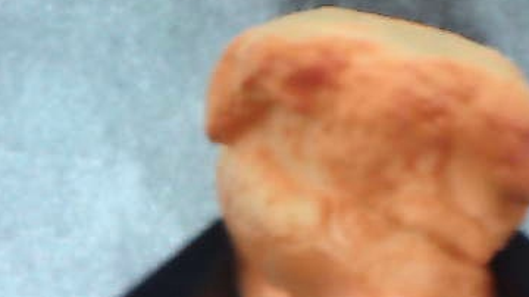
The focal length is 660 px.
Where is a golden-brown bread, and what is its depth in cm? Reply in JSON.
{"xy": [390, 152], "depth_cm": 8.1}
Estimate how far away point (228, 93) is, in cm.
9.1
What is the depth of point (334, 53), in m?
0.087
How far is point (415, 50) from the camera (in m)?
0.088
